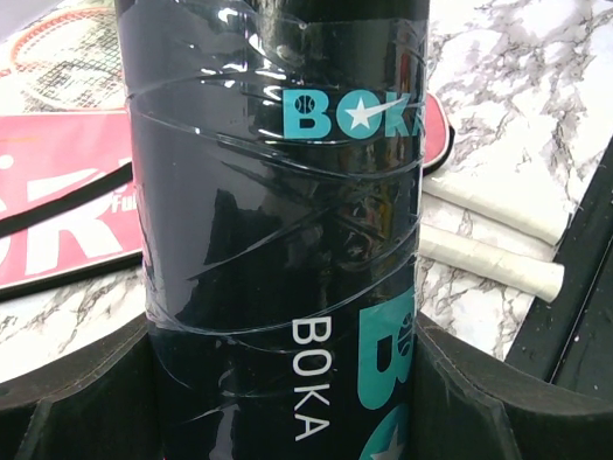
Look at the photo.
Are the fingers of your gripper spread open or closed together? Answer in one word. Open
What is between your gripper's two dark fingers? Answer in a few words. A shiny black BOKA tube
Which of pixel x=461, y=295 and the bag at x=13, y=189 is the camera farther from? The bag at x=13, y=189
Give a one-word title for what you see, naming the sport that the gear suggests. Badminton
